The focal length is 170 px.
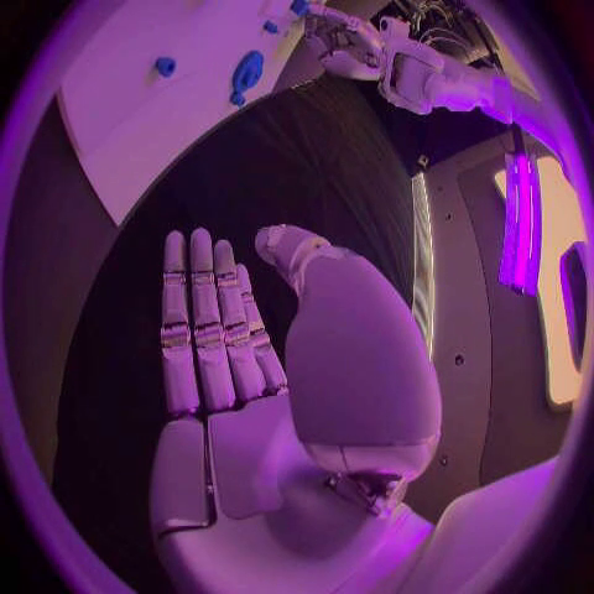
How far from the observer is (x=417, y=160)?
68.01 inches
